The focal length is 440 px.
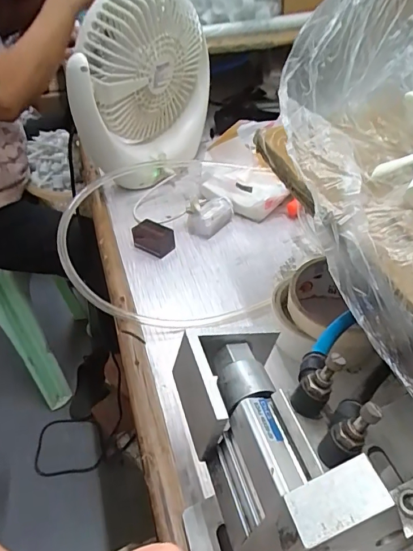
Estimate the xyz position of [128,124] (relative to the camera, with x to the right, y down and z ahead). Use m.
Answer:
(-0.094, -0.181, 0.530)

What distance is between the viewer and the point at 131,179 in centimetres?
54.1

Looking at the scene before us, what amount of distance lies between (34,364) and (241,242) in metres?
0.80

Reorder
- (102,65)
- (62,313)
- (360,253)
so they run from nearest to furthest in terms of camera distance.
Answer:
(360,253), (102,65), (62,313)

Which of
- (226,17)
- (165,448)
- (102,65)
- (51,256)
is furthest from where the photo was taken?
(51,256)

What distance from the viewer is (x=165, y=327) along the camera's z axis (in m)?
0.38

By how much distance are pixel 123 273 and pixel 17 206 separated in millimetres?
548

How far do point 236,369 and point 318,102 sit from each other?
16.9 centimetres

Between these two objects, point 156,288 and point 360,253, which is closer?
point 360,253

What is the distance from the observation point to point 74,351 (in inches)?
56.07

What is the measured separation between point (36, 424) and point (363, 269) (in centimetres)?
110.4

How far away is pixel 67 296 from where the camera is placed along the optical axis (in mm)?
1370

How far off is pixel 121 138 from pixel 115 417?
771 millimetres

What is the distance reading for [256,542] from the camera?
0.18m

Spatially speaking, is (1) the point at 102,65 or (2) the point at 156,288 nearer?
(2) the point at 156,288

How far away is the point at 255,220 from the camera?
49.2cm

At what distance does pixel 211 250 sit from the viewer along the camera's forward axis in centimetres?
45.7

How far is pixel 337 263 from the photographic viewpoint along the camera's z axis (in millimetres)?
206

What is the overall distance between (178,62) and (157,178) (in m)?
0.14

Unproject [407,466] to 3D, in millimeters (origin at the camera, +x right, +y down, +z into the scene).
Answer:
(99, 94, 216)

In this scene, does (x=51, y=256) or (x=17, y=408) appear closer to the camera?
(x=51, y=256)

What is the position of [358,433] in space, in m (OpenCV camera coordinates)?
(0.060, 0.062, 0.173)

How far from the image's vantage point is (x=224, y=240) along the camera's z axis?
1.550 ft
